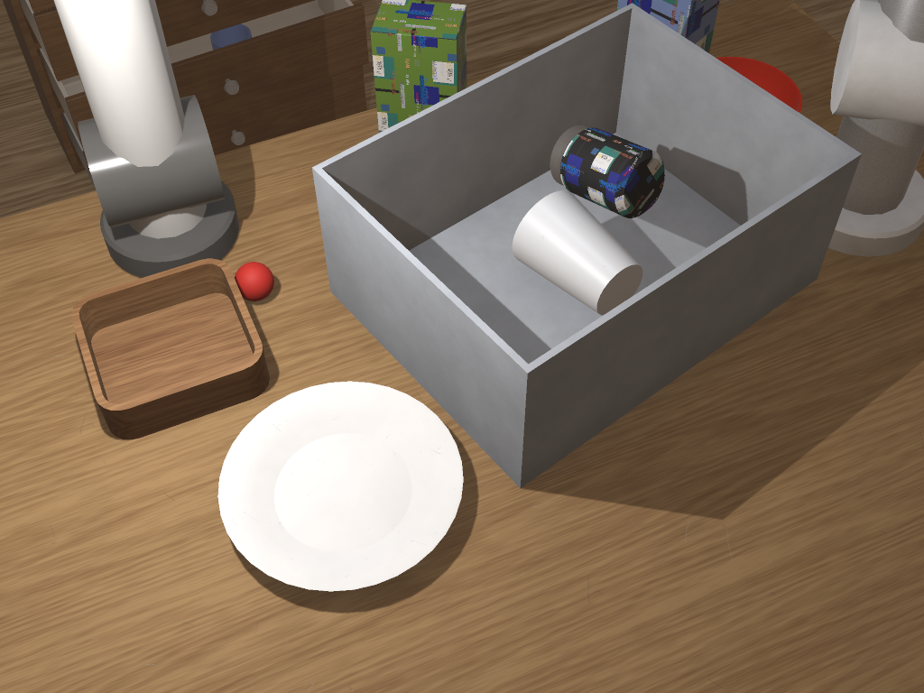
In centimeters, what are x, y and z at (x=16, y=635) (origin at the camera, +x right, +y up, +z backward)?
(-36.4, -23.7, -91.8)

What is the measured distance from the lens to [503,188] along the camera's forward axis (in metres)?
1.221

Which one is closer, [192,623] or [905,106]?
[192,623]

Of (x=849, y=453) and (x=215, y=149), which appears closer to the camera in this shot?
(x=849, y=453)

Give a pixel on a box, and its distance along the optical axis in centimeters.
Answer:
(417, 57), 118.7 centimeters

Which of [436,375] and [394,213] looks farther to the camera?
[394,213]

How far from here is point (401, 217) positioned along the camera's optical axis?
1.137m

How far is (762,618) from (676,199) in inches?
19.23

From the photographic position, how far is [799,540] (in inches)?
38.07

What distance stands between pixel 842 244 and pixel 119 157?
73.0 cm

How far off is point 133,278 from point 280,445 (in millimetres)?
277

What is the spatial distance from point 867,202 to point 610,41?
313 mm

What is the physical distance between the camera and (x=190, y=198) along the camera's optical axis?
43.65 inches

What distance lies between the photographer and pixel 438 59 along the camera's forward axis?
118.4 cm

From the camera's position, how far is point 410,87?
4.003 feet

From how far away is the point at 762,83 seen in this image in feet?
4.303

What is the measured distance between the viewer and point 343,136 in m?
1.298

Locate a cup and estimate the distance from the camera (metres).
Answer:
(576,253), 1.077 metres

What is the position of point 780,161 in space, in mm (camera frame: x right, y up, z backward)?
(313, 181, -1103)
